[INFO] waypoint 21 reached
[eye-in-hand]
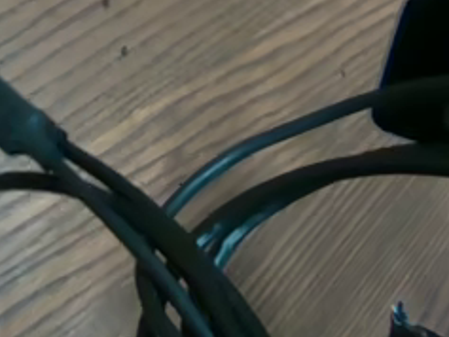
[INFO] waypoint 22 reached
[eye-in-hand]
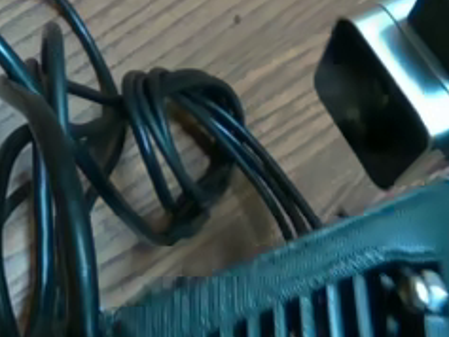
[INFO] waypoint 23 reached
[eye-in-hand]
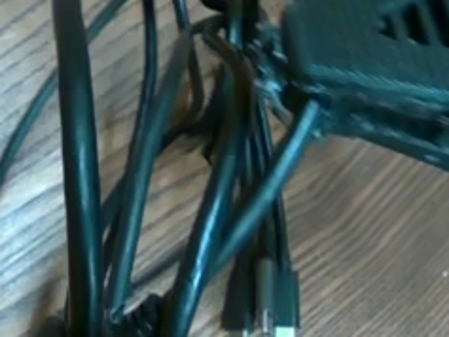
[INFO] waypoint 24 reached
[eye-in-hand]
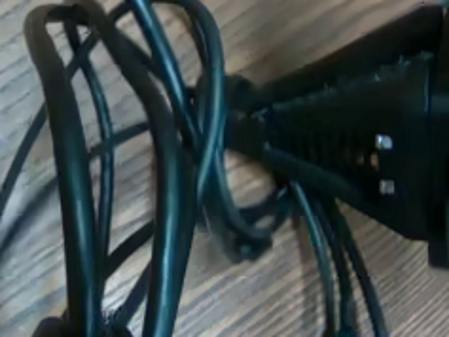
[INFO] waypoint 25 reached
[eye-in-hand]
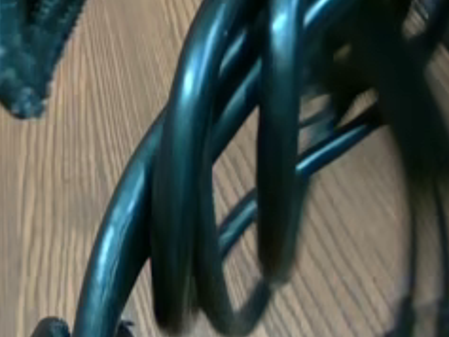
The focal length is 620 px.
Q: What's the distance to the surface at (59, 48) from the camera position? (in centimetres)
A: 15.6cm
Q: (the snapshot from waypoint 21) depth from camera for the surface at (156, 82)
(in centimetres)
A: 28.7cm
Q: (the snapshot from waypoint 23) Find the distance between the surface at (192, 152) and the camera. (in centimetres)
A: 27.0cm
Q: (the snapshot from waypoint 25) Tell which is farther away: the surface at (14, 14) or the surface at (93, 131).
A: the surface at (93, 131)
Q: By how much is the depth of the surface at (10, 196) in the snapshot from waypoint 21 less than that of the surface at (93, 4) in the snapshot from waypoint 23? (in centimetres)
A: 3.7cm
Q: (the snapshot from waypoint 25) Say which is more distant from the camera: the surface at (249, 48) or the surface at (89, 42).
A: the surface at (89, 42)
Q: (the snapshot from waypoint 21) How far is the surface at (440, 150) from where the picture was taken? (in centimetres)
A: 17.4cm
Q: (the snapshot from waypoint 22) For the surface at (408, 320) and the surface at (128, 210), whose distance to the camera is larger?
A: the surface at (128, 210)
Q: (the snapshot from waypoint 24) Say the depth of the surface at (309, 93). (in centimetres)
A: 24.0cm
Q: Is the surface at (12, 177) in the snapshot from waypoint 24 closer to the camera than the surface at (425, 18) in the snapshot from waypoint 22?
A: no
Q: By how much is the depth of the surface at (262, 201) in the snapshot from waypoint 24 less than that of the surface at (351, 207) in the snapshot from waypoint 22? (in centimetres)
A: 5.6cm
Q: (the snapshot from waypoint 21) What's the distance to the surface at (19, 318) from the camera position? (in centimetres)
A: 21.9cm
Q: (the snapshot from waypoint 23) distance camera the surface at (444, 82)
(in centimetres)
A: 10.4cm
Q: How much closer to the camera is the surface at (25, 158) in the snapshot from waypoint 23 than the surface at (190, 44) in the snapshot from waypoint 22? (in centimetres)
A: 7.0cm
